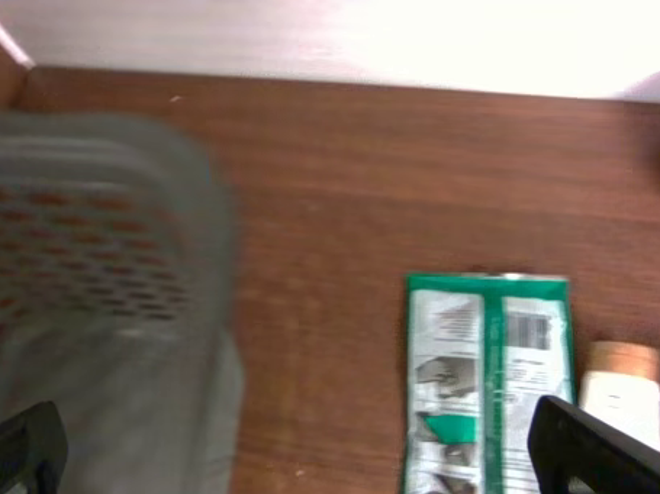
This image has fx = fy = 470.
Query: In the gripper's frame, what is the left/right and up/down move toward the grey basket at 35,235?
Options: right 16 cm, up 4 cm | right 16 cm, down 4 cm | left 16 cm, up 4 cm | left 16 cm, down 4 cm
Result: left 16 cm, down 4 cm
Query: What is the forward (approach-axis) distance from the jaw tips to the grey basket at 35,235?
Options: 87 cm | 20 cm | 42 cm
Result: 20 cm
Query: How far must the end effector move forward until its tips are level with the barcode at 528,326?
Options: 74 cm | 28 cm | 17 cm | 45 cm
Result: 28 cm
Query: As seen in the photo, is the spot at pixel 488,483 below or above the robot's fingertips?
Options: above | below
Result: below
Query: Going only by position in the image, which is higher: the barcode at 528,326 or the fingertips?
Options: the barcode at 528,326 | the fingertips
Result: the barcode at 528,326
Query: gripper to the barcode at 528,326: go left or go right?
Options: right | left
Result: right
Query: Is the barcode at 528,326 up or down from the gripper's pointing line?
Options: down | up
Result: down
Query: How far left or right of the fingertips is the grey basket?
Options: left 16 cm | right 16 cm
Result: left 16 cm
